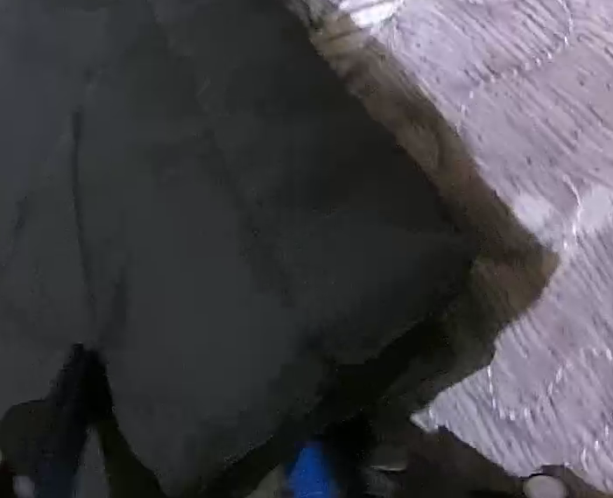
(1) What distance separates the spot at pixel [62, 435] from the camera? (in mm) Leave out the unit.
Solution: 83
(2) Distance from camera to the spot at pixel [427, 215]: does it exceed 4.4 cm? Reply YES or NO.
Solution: YES.
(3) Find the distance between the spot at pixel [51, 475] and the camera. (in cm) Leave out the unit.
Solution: 7.5
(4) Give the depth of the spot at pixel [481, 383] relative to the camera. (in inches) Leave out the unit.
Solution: 3.8
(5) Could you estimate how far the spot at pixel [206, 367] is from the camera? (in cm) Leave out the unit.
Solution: 9.9
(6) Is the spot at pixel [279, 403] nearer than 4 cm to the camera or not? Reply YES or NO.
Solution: NO.
